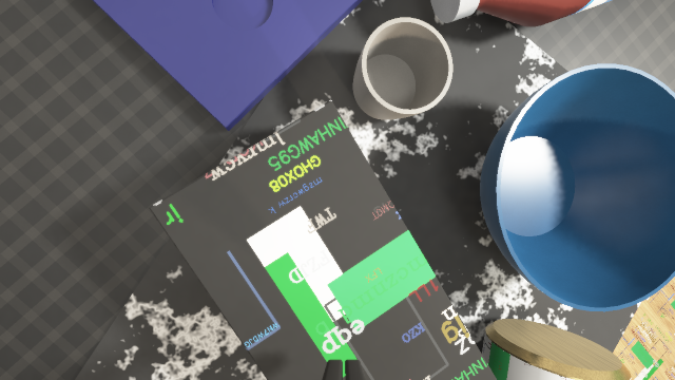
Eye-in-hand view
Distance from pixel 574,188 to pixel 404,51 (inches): 6.1
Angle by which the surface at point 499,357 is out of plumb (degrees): 5
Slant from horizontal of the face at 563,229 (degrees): 51
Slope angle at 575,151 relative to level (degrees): 52
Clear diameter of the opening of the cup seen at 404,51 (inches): 1.8
